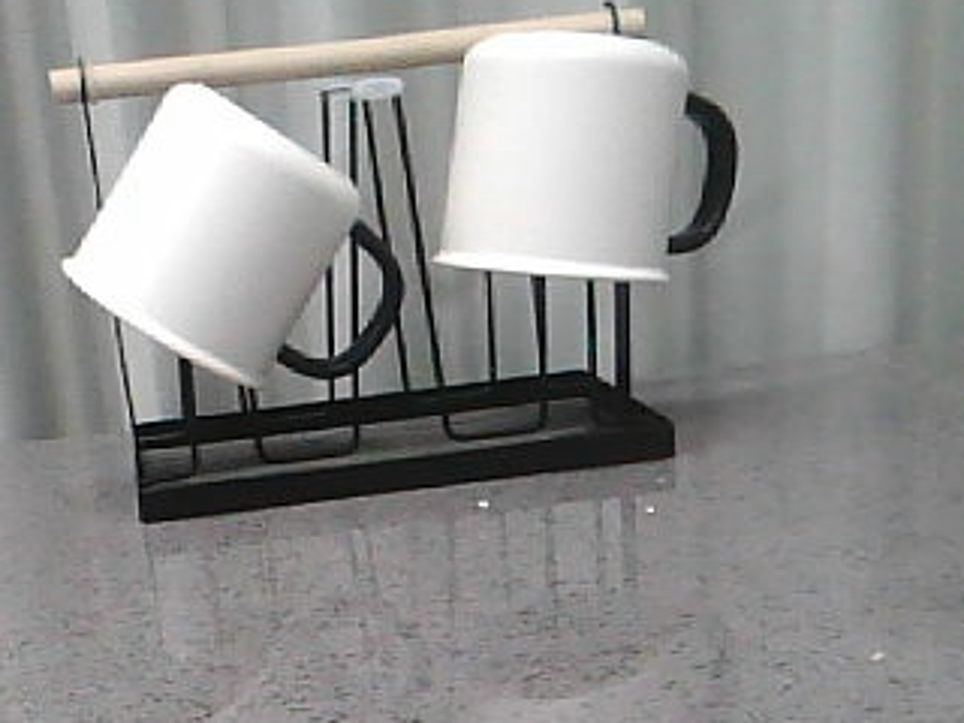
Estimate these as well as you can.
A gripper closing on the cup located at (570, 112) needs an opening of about 85 millimeters.
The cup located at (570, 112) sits 547 millimeters from the camera.
